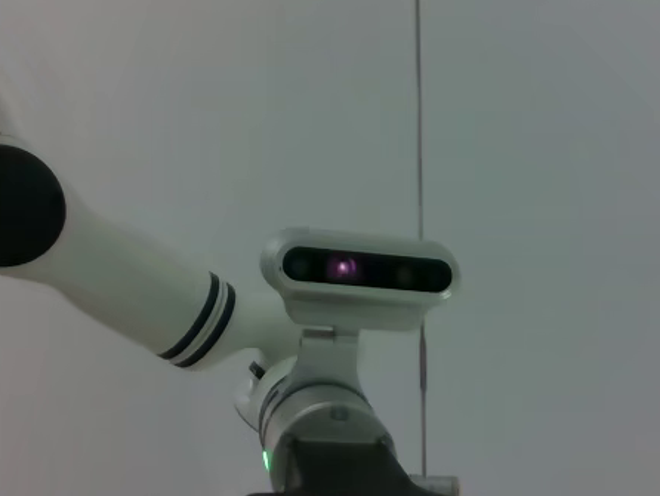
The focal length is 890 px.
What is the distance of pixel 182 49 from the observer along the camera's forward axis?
0.767 m

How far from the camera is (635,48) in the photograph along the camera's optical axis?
798mm

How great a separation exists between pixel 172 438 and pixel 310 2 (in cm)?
38.6

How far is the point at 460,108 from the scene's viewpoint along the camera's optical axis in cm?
78.3

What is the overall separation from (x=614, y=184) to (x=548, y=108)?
9.2 cm

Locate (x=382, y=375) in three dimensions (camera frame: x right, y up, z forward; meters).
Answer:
(0.046, -0.112, 0.783)

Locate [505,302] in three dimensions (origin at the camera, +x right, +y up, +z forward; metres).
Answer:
(0.157, -0.049, 0.792)

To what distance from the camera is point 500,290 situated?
2.595 feet

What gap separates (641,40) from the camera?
0.798 m

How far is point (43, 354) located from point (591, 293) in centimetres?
47.1

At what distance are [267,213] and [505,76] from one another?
0.792 feet

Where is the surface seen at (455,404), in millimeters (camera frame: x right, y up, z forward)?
(111, -140, 790)

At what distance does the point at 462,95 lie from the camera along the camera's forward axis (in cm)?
78.3

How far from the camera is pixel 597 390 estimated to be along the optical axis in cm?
80.2

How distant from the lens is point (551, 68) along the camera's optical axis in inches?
31.12

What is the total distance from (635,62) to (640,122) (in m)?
0.053

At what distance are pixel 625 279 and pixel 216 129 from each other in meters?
0.387

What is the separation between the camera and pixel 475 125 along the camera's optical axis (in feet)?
2.575
